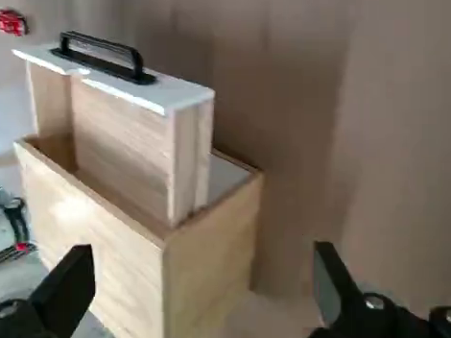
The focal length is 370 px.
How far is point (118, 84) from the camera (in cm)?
42.4
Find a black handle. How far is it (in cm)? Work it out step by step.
Pixel: (136, 76)
Endpoints: (101, 71), (111, 43)
Size in pixels = √((111 − 101)² + (71 − 43)²) = 30 px
Physical size ≈ 3.7 cm
Distance from the camera = focal length × physical size ÷ size in pixels = 370 × 3.7 ÷ 30 = 45.6 cm
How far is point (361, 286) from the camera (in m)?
0.512
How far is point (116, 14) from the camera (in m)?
0.666
